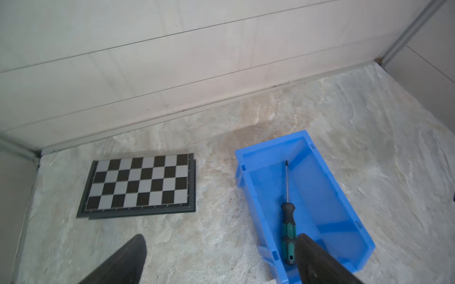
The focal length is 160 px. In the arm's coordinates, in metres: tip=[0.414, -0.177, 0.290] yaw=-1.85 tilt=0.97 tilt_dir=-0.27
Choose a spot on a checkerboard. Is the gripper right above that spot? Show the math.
Checkerboard: pixel (140, 183)
Spot straight below the gripper: (224, 240)
Offset right in the image ≈ -0.186 m
Offset up in the image ≈ 0.108 m
Image right, in the arm's axes = (cos(yaw), sin(yaw)) = (cos(-1.85), sin(-1.85)) = (-0.276, -0.961)
Image up, in the arm's axes = (-sin(yaw), cos(yaw)) = (0.961, -0.276)
Move = offset right × image right + offset up × image up = -0.186 × (-0.276, -0.961) + 0.108 × (0.961, -0.276) = (0.155, 0.149) m
New position = tip + move = (0.414, -0.177) + (0.155, 0.149) = (0.569, -0.028) m
Length of the move = √(0.155² + 0.149²) = 0.215 m
Lined up (within 0.02 m)? 0.215 ≥ 0.02, so no
